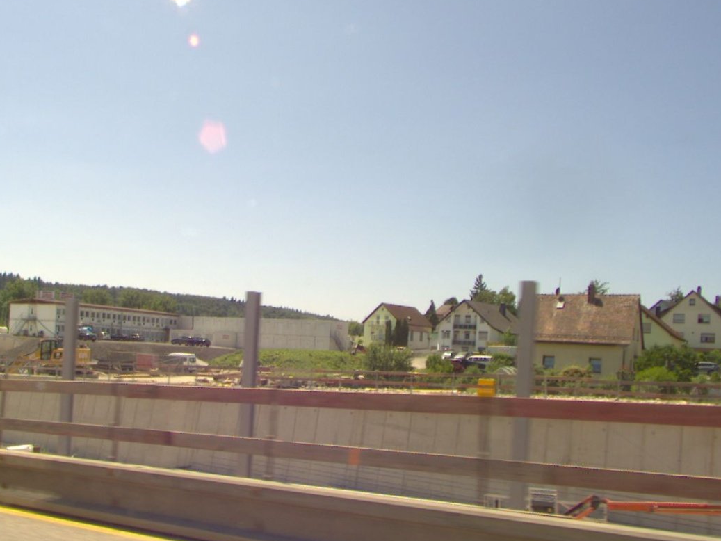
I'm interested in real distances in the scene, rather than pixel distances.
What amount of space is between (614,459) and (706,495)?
3.34 meters

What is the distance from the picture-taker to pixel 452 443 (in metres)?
32.6

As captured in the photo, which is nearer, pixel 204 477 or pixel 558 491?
pixel 558 491

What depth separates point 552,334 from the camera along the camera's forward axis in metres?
64.7

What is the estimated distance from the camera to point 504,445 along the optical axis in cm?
3167

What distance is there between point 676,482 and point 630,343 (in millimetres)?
33895

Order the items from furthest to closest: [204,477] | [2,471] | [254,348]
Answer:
[204,477]
[254,348]
[2,471]

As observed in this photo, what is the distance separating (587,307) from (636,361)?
428 inches

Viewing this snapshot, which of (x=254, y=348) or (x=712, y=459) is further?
(x=712, y=459)

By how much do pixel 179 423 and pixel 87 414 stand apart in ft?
25.1

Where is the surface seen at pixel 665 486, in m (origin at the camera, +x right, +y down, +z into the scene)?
(11.97, 8.35, 28.87)

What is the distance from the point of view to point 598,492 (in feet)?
97.1

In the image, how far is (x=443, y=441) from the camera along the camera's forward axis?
32.8 metres

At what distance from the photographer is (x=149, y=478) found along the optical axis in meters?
32.2

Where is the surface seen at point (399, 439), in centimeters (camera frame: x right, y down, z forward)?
(181, 796, 3359)

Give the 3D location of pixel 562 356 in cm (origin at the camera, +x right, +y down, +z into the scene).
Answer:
(1751, 742, 6366)

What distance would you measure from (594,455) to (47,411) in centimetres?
3389

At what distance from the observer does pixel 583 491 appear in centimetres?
2982

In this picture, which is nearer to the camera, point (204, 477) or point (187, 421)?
point (204, 477)

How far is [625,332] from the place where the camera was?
62369 mm

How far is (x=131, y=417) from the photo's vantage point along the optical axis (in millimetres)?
40517

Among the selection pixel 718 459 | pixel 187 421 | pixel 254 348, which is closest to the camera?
pixel 254 348

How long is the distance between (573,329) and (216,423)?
124 feet
